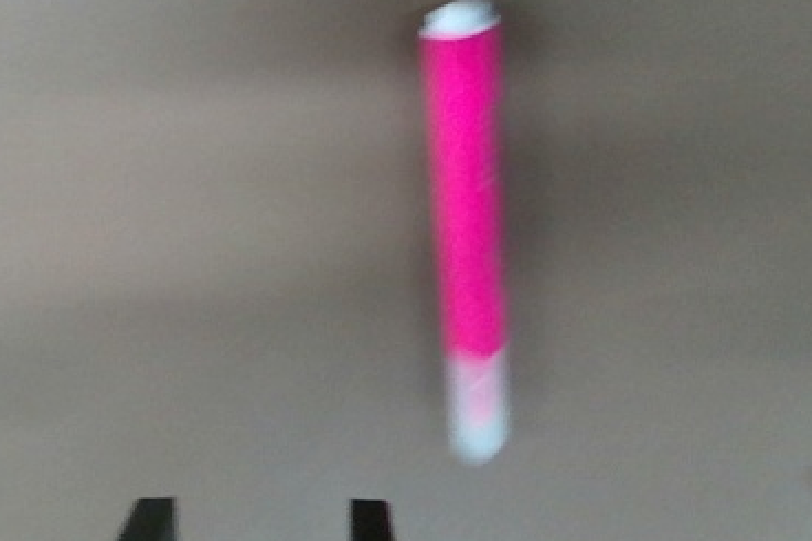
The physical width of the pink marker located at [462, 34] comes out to 1.7 centimeters.
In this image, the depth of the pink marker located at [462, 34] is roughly 20.2 centimeters.
